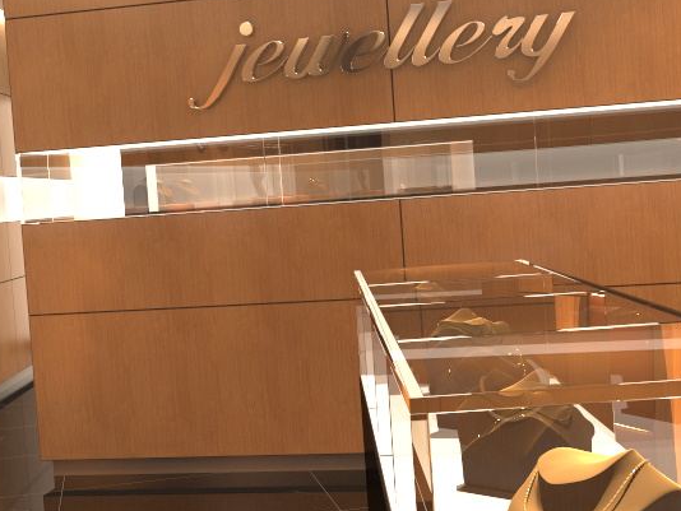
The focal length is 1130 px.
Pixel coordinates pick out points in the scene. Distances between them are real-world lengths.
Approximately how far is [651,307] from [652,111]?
11.7 feet

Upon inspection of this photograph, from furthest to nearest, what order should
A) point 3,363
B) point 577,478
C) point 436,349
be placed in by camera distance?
point 3,363, point 436,349, point 577,478

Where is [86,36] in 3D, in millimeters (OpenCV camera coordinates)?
(-1400, -1207, 6178)

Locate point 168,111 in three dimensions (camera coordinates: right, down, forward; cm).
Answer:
(-93, -79, 613)

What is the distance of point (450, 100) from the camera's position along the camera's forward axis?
5.87 meters

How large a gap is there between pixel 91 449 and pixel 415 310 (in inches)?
164

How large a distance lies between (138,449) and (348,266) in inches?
62.1

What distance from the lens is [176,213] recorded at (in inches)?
243

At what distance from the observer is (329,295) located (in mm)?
6047

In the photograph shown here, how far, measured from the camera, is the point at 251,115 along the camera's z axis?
19.9 ft

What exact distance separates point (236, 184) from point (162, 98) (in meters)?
0.62

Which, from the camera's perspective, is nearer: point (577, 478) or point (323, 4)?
point (577, 478)

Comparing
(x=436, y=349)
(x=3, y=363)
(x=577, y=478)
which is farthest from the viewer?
(x=3, y=363)

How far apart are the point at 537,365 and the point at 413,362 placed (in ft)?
0.69

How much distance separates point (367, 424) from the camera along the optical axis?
3339 mm

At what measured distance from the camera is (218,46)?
6061 mm

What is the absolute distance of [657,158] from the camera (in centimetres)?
573

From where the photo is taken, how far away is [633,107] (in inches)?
226

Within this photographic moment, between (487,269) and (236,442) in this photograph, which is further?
(236,442)

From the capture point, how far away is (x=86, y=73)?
6194 mm

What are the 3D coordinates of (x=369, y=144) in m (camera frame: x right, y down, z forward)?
(0.15, -0.59, 5.97)

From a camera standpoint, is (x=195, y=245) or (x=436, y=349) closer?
(x=436, y=349)

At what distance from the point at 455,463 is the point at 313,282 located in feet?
14.9
